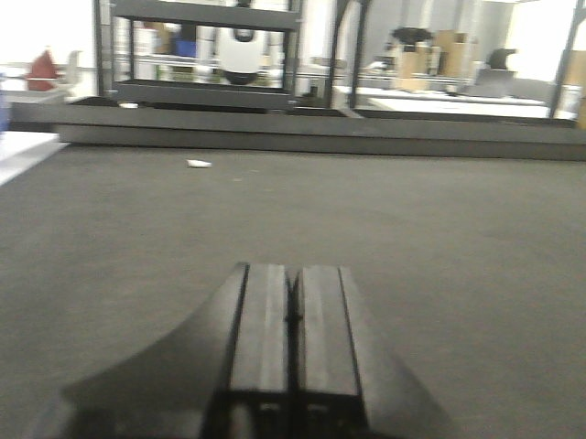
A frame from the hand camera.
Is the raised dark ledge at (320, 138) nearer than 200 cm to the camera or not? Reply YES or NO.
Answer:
YES
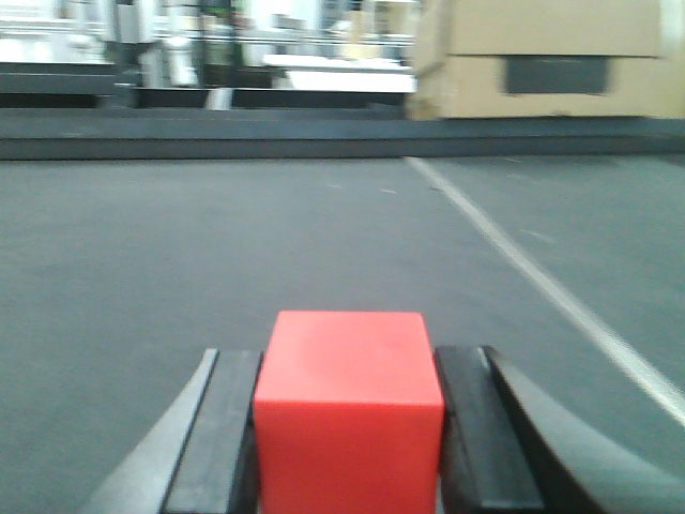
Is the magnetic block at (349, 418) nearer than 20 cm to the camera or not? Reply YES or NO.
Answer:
YES
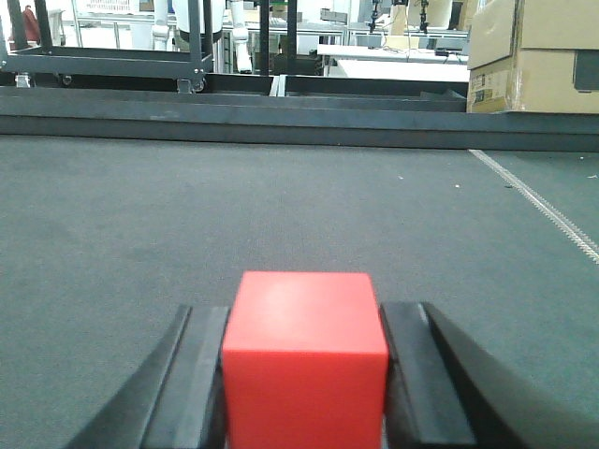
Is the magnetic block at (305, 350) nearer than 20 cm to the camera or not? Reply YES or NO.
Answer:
YES
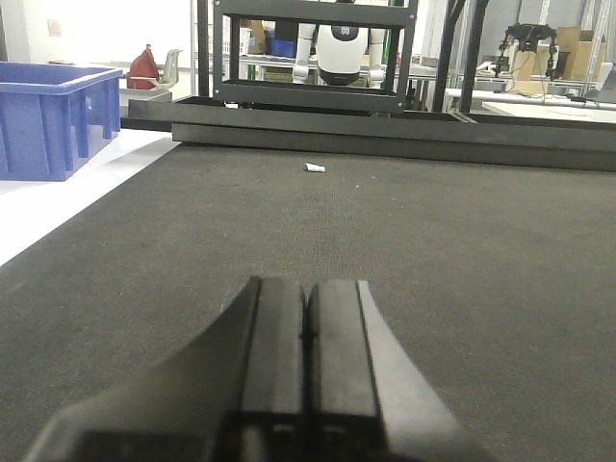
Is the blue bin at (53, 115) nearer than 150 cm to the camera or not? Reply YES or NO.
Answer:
YES
